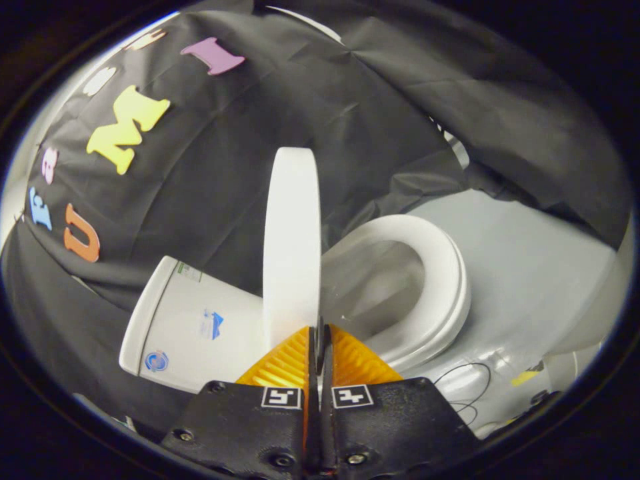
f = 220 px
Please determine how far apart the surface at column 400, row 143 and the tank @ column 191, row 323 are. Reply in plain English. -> Roughly 110.3 centimetres in a straight line.
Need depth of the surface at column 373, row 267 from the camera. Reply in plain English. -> I'd say 47.6 centimetres.
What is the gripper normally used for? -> It is used for grasping and holding objects.
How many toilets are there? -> There is one toilet.
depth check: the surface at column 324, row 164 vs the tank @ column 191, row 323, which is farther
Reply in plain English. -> The farther one is the surface at column 324, row 164.
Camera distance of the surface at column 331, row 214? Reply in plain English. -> Its depth is about 108.9 centimetres.
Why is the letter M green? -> The letter M is actually yellow, not green.
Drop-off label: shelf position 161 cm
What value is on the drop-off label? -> The drop-off label says 161 cm.
